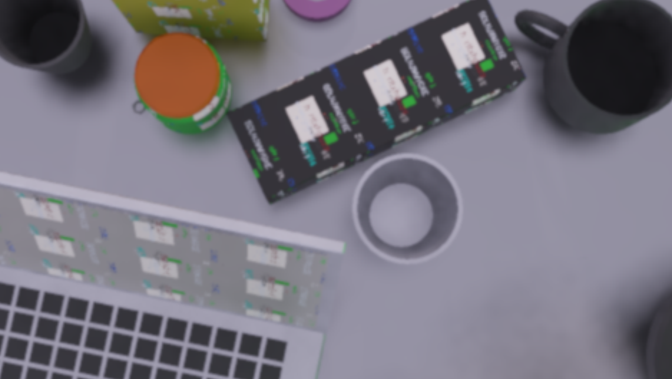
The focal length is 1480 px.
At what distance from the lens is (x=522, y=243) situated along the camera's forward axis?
113.0 centimetres

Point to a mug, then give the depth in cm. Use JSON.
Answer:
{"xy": [609, 62], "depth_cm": 113.5}

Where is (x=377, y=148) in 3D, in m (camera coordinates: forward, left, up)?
(1.074, -0.030, 0.030)

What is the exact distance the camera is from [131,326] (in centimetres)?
111.2

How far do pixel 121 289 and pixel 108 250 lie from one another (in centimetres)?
9.3

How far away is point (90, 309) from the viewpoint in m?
1.114

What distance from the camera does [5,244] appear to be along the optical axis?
105.8cm

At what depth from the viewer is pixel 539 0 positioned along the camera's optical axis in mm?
1142

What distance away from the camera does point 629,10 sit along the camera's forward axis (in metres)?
1.080

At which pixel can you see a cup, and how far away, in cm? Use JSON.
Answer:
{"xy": [407, 208], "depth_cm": 112.7}

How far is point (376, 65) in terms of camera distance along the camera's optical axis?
3.517 feet

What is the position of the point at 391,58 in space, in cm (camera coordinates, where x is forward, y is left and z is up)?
(107.2, -4.1, 9.5)

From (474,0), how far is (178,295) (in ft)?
1.002

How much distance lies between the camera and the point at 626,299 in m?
1.128

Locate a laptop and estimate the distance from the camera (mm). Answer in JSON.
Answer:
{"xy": [90, 348], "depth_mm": 1111}
